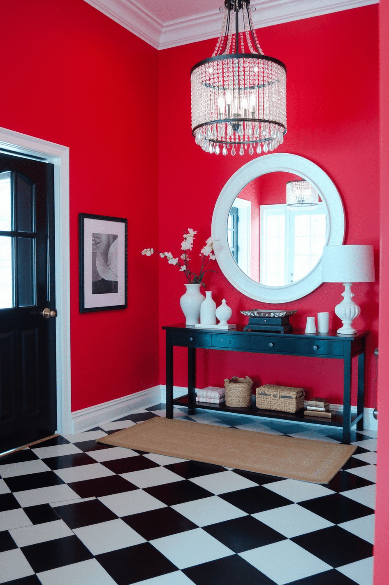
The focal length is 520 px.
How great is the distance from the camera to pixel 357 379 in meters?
4.34

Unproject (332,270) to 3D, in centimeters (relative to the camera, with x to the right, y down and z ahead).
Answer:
(103, -17, 390)

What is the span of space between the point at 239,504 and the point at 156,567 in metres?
0.76

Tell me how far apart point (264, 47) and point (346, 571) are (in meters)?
4.17

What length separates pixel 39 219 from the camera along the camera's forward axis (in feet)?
12.7

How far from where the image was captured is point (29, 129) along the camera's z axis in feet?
12.1

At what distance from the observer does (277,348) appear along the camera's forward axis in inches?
162

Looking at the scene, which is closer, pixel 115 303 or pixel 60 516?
pixel 60 516

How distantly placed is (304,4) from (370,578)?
426 centimetres

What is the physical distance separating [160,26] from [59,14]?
1302 millimetres

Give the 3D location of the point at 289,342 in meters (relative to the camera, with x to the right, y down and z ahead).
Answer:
(0.74, 0.39, 4.06)

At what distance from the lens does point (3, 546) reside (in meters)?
2.39

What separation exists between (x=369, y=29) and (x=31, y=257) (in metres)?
3.22

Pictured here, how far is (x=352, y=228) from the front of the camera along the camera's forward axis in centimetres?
433

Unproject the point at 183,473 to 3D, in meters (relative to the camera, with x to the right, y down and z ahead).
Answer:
(-0.07, 1.15, 3.31)

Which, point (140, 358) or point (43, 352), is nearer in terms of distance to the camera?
point (43, 352)

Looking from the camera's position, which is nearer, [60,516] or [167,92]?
[60,516]

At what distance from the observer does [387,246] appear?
1558 millimetres

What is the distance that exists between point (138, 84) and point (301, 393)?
10.4ft

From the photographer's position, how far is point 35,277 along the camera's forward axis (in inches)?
151

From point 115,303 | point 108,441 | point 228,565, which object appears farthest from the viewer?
point 115,303

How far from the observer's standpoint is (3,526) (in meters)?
2.59

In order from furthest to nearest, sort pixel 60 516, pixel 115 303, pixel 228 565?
pixel 115 303, pixel 60 516, pixel 228 565
